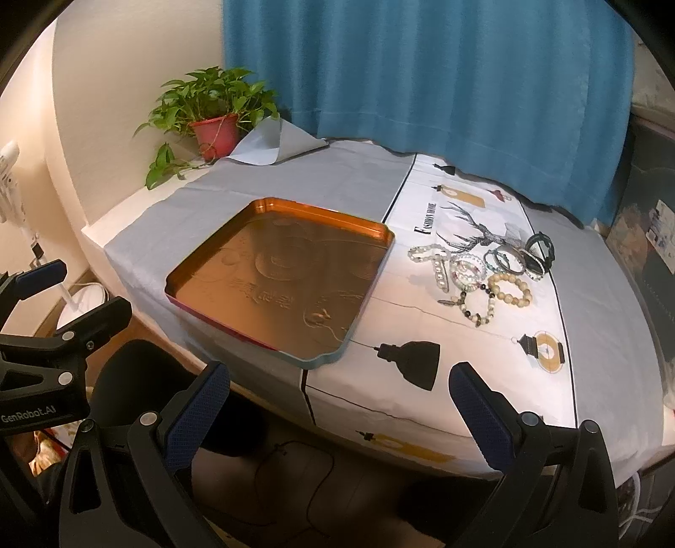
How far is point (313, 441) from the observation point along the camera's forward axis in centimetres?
62.4

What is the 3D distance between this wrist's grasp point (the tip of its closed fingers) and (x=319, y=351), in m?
0.127

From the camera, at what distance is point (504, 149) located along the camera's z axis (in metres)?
0.499

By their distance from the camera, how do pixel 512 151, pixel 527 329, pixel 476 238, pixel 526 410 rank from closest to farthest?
pixel 526 410
pixel 527 329
pixel 476 238
pixel 512 151

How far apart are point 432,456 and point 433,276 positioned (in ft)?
0.787

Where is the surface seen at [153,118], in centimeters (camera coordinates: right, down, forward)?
(-52.9, -47.9, 48.4)

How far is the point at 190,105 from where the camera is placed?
0.492 metres

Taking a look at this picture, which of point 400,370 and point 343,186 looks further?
point 343,186

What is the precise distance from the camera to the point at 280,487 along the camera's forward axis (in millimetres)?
524

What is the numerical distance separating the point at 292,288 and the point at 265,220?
0.172 metres

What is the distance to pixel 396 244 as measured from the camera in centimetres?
37.9

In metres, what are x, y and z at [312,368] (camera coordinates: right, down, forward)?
(-0.024, 0.078, 0.236)

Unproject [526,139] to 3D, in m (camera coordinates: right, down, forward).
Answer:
(0.468, -0.363, 0.442)

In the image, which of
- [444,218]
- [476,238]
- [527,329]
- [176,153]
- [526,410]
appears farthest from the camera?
[176,153]

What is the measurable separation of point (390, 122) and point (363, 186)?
0.933 ft

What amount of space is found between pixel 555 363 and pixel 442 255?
0.229 metres

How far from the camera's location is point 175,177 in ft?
1.999

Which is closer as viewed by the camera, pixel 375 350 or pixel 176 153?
pixel 375 350

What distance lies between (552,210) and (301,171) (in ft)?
2.383

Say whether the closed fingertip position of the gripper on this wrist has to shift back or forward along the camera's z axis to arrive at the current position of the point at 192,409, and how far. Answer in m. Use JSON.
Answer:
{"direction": "back", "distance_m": 0.055}

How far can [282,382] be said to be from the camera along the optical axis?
267 mm

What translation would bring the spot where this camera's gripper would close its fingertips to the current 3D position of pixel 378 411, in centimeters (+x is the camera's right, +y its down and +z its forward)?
(3.7, 8.4, 9.8)

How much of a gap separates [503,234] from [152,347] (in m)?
0.623

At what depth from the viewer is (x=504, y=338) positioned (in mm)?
262

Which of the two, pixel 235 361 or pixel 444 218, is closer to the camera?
pixel 235 361

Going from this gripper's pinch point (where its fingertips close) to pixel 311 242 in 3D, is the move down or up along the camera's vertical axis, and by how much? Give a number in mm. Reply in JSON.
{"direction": "up", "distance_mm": 100}

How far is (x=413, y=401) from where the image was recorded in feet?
0.709
